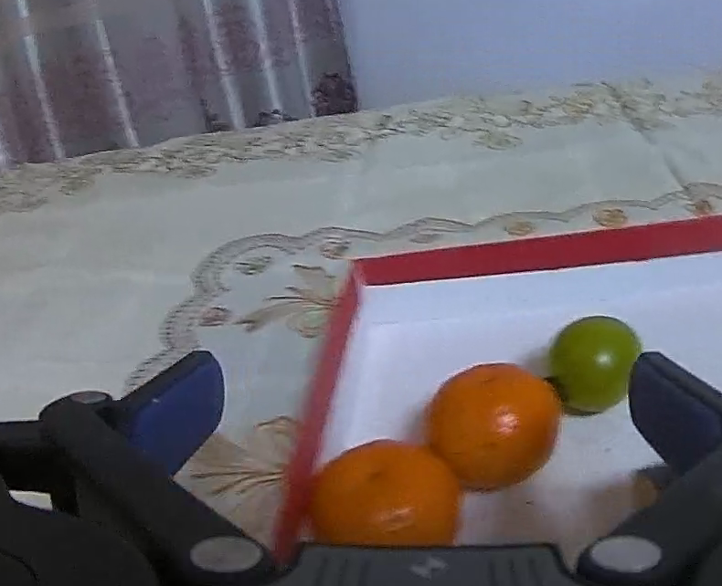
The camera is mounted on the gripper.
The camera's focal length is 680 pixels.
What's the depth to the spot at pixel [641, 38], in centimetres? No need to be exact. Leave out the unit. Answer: 100
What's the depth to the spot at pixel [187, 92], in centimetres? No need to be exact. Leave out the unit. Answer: 103
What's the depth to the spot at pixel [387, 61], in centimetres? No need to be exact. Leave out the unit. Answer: 125
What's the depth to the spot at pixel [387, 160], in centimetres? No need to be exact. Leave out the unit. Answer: 49
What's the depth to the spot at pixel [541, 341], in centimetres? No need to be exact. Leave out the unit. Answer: 28
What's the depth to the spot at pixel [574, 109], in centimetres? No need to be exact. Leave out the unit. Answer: 53
